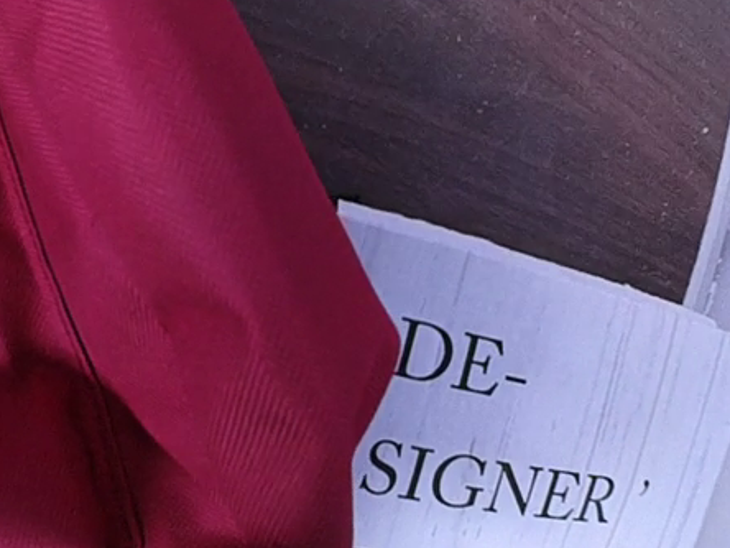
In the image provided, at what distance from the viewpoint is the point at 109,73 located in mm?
93

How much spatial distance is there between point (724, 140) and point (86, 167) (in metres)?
0.246

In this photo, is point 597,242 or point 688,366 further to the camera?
point 597,242

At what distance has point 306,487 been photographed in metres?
0.096

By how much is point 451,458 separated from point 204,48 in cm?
11.7

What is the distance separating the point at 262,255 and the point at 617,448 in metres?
0.127

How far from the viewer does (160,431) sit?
0.110 meters

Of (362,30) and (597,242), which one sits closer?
(362,30)

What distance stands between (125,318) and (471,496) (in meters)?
0.103

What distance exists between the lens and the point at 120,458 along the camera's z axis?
11.1 centimetres

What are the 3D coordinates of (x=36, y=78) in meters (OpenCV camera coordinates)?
(-0.070, -0.043, 0.100)

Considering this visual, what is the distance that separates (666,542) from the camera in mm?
166

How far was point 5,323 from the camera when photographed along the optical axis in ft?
0.364

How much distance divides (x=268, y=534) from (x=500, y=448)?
0.077 metres

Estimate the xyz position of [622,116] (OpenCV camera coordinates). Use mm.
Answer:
(100, -61, 195)

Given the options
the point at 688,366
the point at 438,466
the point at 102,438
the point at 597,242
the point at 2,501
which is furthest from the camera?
the point at 597,242

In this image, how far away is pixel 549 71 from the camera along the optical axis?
0.186 m

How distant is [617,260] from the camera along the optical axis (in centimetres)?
19.8

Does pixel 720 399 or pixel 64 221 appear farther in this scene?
pixel 720 399

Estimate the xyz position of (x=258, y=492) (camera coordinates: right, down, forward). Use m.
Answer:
(-0.019, 0.040, 0.095)

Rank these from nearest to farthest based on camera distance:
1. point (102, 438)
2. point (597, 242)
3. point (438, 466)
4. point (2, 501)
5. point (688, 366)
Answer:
point (2, 501) → point (102, 438) → point (438, 466) → point (688, 366) → point (597, 242)

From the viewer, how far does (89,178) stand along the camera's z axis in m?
0.102

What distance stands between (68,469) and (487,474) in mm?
108
